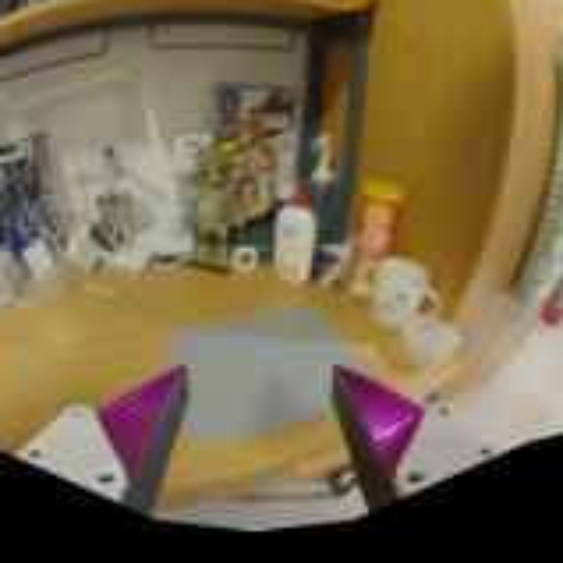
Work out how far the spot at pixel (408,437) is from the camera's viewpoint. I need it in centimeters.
9.2
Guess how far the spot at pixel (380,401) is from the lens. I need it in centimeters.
12.0
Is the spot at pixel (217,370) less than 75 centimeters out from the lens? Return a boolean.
True
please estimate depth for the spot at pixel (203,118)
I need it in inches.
25.2
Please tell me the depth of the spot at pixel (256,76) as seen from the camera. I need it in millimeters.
622
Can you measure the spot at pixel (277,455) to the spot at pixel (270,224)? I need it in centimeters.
54.8
